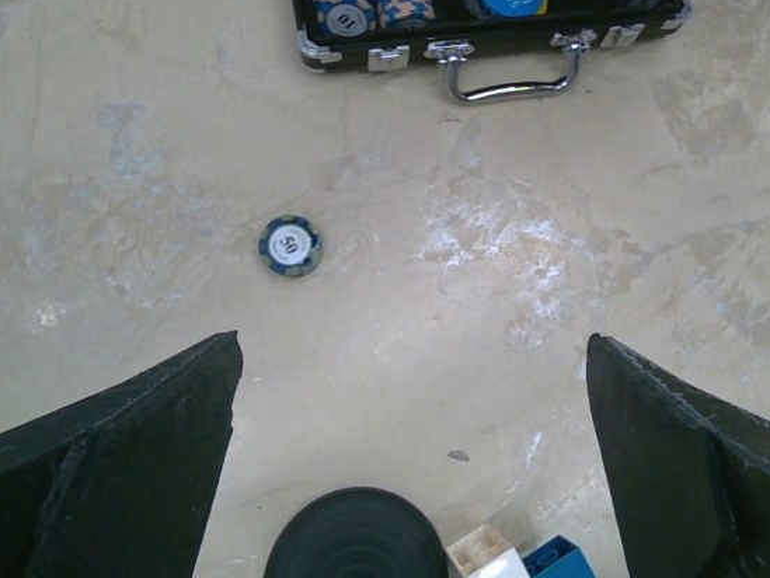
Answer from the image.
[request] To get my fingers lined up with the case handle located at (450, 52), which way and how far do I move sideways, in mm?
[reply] 13 mm to the right.
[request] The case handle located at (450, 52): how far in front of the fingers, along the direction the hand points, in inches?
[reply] ~11.9 in.
